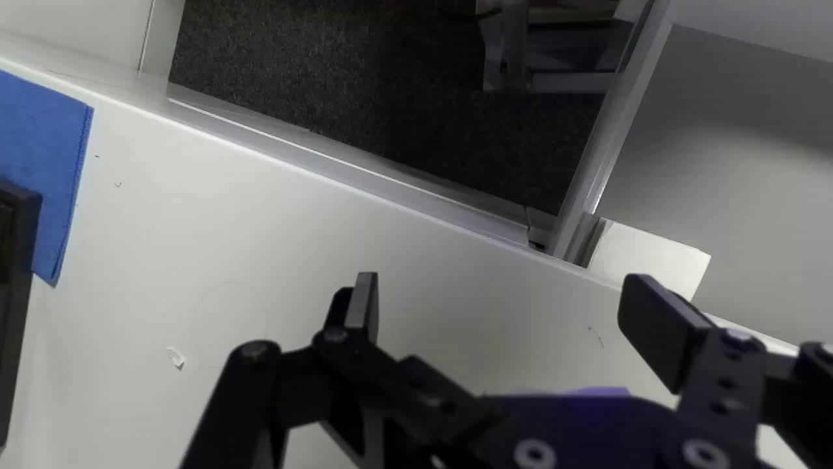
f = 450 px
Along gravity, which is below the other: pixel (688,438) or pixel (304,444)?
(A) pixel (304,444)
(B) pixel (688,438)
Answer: A
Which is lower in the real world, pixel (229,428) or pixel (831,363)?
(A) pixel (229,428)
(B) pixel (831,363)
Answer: B
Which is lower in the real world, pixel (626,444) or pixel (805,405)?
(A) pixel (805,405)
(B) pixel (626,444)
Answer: A
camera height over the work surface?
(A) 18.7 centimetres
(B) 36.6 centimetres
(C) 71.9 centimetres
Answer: B
